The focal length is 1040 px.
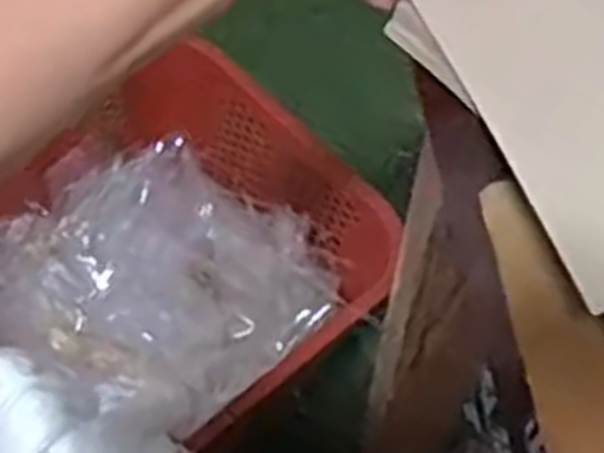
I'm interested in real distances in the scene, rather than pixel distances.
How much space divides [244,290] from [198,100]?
8.77 inches

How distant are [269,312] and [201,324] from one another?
72 millimetres

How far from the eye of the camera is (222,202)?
112.7 cm

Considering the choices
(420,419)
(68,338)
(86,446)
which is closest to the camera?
(86,446)

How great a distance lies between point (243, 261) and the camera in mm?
1109

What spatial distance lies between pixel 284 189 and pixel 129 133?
196mm

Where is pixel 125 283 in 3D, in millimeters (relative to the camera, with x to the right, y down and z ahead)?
(-187, 60, 1101)

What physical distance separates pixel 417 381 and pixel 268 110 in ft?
1.139

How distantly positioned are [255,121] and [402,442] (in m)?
0.399

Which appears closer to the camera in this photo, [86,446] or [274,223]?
[86,446]

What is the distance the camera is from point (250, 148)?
1.138m

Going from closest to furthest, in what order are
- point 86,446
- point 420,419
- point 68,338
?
point 86,446
point 68,338
point 420,419

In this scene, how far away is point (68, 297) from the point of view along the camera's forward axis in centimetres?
109.4

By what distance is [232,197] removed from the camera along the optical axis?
112.9 cm

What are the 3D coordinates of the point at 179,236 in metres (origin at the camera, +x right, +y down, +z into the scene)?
(-0.132, 0.010, 1.118)

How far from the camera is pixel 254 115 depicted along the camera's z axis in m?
1.141

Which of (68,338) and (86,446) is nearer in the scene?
(86,446)

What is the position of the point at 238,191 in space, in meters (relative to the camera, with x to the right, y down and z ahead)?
(-0.069, -0.038, 1.130)

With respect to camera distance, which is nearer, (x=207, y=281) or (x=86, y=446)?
(x=86, y=446)

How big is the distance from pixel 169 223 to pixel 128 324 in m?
0.117

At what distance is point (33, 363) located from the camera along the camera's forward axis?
2.959 ft

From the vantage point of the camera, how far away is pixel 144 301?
3.589 ft

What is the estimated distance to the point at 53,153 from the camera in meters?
1.145
